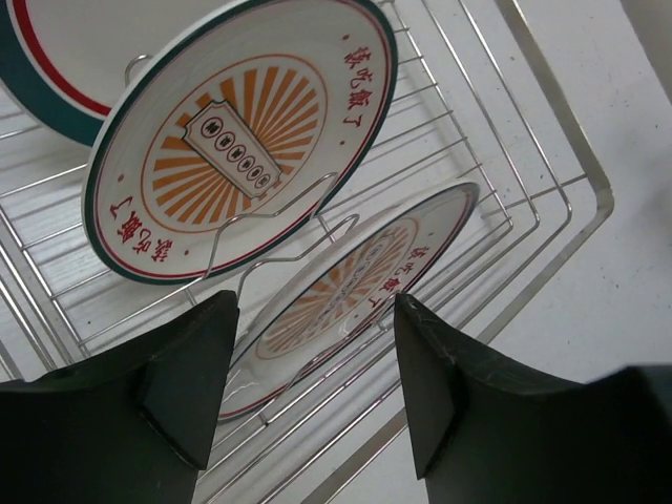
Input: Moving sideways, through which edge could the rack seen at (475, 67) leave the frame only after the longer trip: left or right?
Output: Left
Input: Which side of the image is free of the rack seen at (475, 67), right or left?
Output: Left
